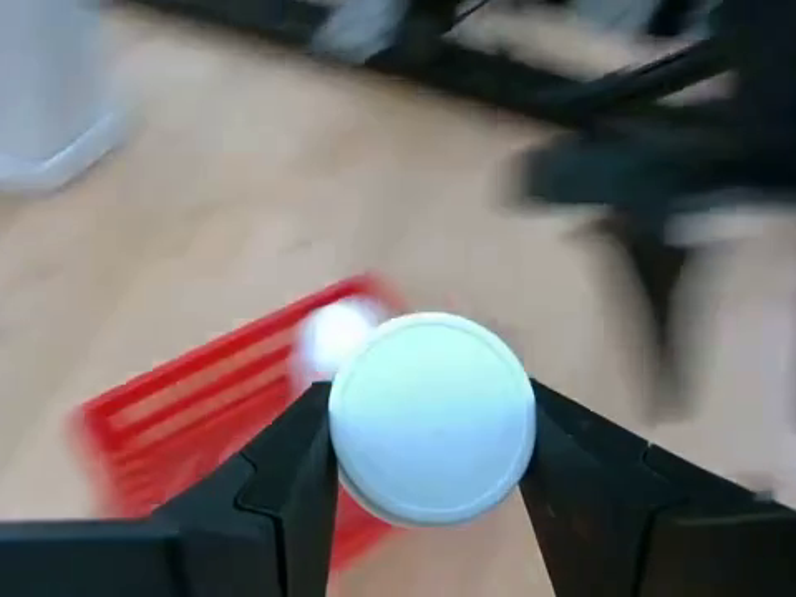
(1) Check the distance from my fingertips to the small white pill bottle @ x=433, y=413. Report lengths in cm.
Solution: 1.9 cm.
